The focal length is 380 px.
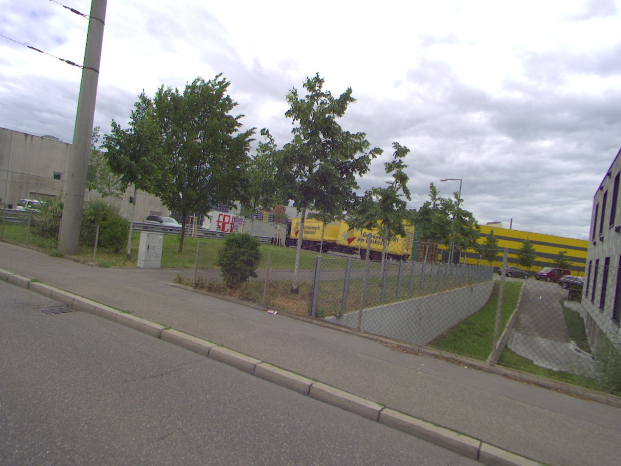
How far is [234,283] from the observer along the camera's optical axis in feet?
29.9

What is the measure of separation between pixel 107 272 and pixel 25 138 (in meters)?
35.7

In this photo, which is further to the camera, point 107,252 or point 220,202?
point 220,202

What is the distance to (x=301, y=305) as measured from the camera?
835 cm

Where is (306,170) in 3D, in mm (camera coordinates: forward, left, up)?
(10226, 107, 1604)

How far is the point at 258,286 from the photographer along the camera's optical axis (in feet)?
31.5

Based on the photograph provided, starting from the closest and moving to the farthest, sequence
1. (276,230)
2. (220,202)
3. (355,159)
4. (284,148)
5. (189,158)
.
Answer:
(284,148), (355,159), (189,158), (220,202), (276,230)

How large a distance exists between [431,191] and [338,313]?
14723 mm

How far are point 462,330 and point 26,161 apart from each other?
132 ft

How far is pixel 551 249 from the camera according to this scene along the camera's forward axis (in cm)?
6732

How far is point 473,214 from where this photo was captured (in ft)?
84.2

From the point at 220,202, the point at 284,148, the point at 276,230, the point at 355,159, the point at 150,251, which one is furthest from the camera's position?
the point at 276,230

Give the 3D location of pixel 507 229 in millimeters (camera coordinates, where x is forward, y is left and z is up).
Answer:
(64989, -33322, 561)

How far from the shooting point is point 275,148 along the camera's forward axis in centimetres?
951

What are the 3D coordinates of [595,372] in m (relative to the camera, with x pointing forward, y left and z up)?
(17.74, -13.30, -6.29)

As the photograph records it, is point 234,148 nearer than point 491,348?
No

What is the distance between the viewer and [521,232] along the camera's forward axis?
65734 millimetres

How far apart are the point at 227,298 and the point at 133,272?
3.93 m

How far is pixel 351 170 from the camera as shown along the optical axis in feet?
31.4

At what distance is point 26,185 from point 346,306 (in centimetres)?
3995

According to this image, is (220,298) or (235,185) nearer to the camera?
(220,298)

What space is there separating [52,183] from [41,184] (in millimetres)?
911

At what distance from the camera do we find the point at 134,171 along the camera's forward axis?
11.9 meters
